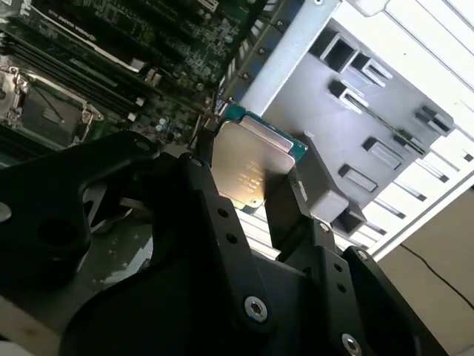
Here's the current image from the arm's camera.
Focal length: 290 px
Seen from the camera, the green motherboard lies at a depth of 31.2 cm.
